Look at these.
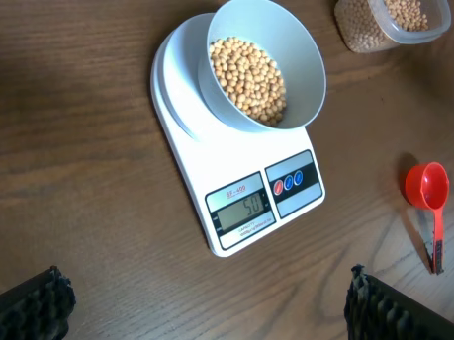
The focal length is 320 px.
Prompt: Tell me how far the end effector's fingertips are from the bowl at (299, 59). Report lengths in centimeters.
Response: 27.5

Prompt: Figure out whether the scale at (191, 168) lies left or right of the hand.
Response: left

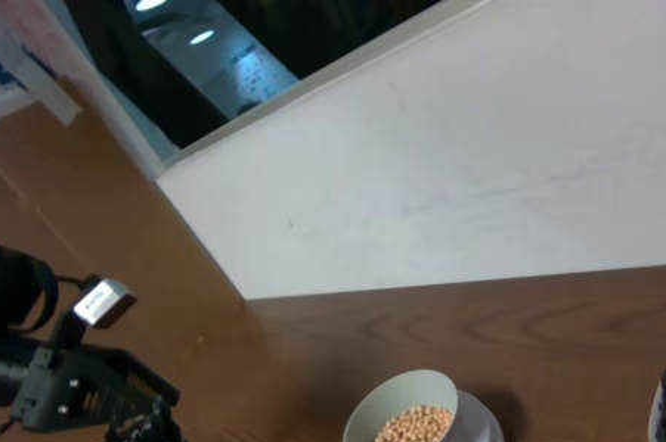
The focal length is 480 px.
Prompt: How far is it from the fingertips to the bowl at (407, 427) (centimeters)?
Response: 40.9

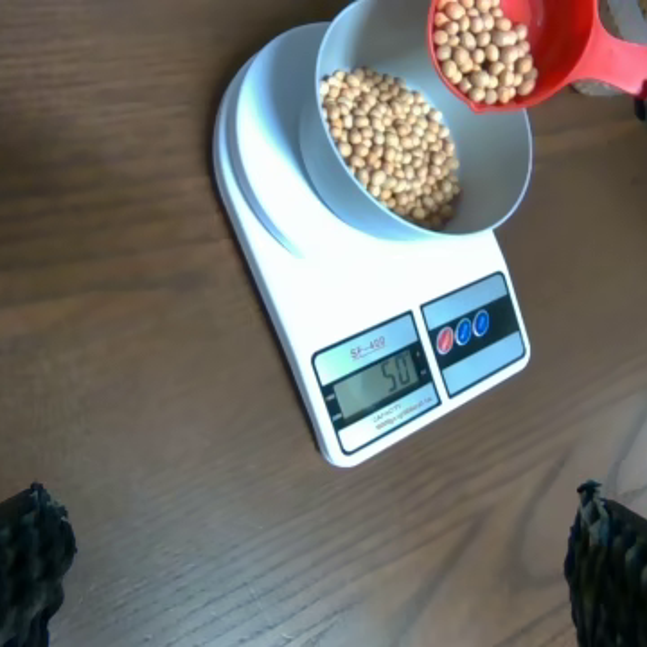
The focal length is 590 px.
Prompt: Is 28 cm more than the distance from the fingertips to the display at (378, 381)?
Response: Yes

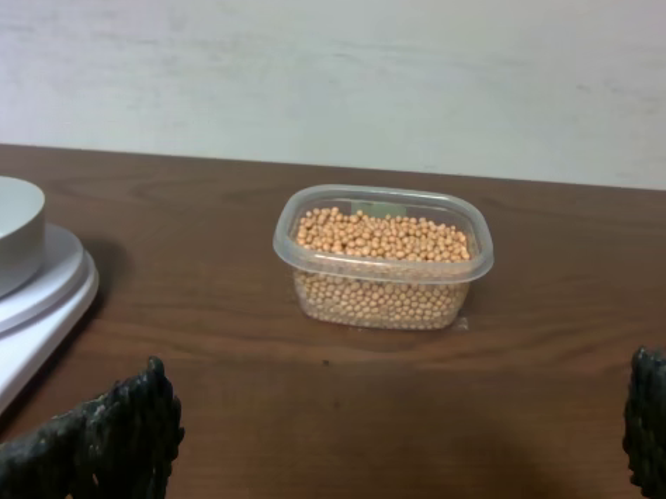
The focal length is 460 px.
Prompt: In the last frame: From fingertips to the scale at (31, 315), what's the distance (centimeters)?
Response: 30.6

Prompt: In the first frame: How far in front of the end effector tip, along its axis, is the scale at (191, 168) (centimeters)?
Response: 19.3

